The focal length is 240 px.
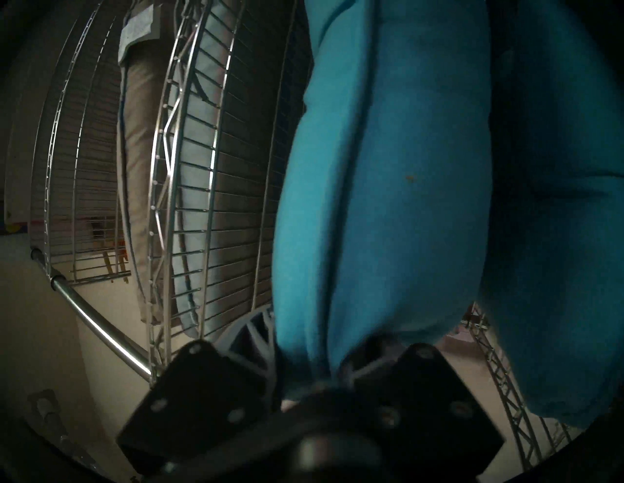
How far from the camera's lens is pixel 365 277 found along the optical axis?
8.0cm

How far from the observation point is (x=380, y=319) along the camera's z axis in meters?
0.081

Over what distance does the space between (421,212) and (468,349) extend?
0.693 metres

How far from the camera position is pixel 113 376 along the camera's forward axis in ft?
4.190

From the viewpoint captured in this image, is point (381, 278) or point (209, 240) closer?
point (381, 278)

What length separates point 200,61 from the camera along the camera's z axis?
7.18 inches

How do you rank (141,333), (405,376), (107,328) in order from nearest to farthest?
(405,376) → (107,328) → (141,333)

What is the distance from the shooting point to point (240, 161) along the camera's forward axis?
0.839ft

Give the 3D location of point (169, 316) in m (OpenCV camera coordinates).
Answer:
(-0.114, 0.063, 0.181)

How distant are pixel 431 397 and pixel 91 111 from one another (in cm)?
86.4

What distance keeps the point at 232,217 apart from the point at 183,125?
0.117 m

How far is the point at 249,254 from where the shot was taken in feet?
1.010

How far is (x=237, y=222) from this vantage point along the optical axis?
272 mm

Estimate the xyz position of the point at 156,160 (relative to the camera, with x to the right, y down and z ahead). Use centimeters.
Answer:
(-11.9, -6.1, 17.0)

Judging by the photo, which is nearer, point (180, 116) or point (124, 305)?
point (180, 116)

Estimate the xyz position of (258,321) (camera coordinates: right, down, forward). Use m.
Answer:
(-0.022, 0.035, 0.097)

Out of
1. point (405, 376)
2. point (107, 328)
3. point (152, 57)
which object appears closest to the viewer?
point (405, 376)

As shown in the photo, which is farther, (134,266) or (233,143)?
(134,266)

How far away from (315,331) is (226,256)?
20.9cm

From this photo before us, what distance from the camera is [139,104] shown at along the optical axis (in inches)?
9.55

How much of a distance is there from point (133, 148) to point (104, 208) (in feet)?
1.779

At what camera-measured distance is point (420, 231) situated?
77mm

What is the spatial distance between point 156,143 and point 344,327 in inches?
7.41
